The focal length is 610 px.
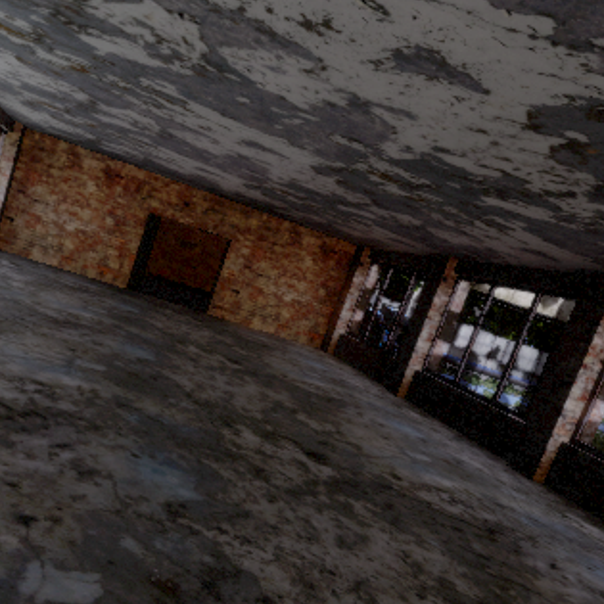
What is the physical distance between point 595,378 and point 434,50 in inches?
284

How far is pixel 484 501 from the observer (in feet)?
23.8

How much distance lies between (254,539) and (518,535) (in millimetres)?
3521

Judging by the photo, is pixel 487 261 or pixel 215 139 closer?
pixel 215 139

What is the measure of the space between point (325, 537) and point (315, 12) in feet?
11.4

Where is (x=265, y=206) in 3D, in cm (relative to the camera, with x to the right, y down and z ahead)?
(-102, -235, 1566)

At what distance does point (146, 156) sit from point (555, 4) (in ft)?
37.2

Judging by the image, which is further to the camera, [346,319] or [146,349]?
[346,319]

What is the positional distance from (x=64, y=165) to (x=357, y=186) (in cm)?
992

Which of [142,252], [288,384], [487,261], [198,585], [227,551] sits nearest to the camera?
[198,585]

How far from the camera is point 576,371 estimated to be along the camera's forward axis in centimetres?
955

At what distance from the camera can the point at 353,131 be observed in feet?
20.1

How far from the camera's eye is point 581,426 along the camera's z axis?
953cm

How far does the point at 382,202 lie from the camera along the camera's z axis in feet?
31.5

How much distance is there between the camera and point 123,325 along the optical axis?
10528 mm

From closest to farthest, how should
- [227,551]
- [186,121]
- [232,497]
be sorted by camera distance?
1. [227,551]
2. [232,497]
3. [186,121]

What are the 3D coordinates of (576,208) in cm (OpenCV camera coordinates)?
(258, -87, 646)

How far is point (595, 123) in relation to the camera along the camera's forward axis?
4235 millimetres

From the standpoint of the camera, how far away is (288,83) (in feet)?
17.3

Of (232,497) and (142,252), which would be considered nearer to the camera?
(232,497)

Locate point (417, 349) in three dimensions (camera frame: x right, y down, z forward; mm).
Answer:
(2395, 1099, 13779)

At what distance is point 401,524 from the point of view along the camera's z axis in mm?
5365

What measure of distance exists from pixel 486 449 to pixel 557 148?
23.4 ft
